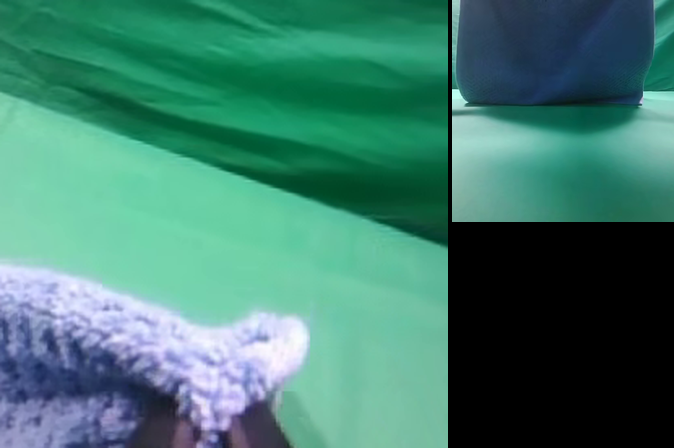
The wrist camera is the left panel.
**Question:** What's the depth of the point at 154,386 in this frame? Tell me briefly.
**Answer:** About 11.4 centimetres from the camera.

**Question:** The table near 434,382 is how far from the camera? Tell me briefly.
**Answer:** 45.3 centimetres from the camera.

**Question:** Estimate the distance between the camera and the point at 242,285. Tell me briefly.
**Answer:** Around 47.3 centimetres.

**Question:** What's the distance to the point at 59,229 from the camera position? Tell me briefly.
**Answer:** Looks like 47.9 centimetres.

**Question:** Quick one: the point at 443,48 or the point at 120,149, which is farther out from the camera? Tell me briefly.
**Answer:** The point at 120,149 is the farther one.

